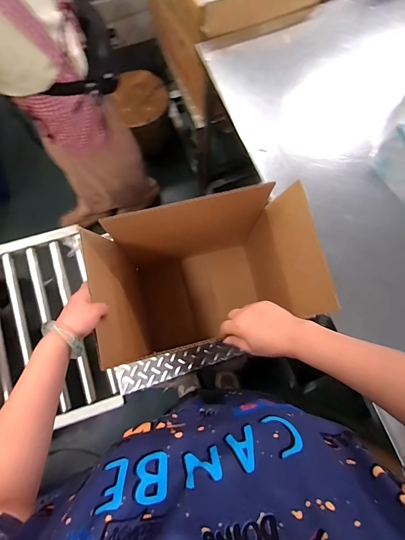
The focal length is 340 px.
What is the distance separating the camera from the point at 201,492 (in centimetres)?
27.9

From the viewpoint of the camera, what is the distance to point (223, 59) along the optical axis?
0.932 meters

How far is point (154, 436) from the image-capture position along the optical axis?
36.3cm

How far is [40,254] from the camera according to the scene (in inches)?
44.95

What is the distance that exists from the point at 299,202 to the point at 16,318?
0.943 m

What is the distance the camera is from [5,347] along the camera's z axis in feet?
3.511

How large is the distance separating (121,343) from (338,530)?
504 millimetres

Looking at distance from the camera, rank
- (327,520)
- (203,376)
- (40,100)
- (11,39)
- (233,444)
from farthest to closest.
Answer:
1. (203,376)
2. (40,100)
3. (11,39)
4. (233,444)
5. (327,520)

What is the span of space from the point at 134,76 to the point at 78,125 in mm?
809

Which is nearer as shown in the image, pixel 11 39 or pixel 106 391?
pixel 11 39

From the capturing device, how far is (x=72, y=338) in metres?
0.532

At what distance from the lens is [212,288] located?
108.9 centimetres

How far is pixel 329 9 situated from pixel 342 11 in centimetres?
3.8

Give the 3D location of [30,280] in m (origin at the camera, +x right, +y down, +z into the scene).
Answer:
(-0.566, 0.035, 1.121)

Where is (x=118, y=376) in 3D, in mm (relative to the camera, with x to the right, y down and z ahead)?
(-252, 321, 1022)

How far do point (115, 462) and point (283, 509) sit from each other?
6.51 inches

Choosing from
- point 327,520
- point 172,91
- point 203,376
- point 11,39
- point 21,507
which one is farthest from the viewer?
point 172,91

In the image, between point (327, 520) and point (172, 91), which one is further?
point (172, 91)

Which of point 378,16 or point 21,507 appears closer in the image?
point 21,507

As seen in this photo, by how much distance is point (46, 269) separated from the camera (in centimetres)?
114.4

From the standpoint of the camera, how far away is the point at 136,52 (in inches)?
59.91

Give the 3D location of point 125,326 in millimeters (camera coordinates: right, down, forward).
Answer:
(-156, 115, 689)

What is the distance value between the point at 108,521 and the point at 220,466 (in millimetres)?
100
